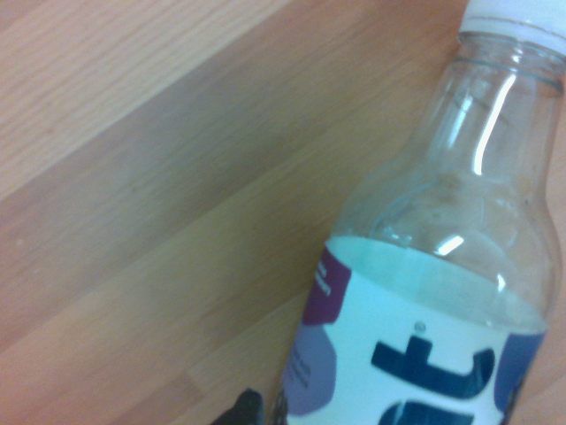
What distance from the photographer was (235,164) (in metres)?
0.168

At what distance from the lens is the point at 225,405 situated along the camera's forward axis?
180 millimetres

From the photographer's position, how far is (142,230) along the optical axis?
0.169m

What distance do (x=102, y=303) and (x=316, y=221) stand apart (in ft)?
0.239

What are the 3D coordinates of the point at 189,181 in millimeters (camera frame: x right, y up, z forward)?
(-30, 8, 168)

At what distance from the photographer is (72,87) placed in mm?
161

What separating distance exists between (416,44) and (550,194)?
0.220 ft

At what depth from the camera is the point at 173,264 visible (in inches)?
6.75

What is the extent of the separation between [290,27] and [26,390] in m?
0.141

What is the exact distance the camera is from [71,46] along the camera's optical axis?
0.159 meters

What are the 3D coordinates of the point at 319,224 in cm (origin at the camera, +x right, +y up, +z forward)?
(1.1, -0.6, 17.3)

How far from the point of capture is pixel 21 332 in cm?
16.8

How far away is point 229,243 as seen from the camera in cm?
17.2

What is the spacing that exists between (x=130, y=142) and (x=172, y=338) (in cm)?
6.3

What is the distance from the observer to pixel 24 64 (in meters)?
0.159

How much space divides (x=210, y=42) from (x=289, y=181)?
4.8 cm

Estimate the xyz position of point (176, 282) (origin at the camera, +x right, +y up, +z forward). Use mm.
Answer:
(-35, -24, 173)

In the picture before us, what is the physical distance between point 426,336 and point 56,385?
0.392 ft
